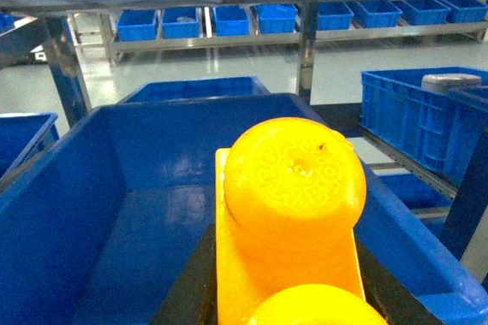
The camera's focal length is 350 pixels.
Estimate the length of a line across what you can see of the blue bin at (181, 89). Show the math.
True size ≈ 34.3 cm
Endpoints: (131, 93), (263, 84)
Apparent size = √((263 - 131)² + (93 - 84)²) = 132 px
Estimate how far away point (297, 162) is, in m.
0.065
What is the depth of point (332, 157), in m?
0.067
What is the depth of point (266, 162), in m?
0.065
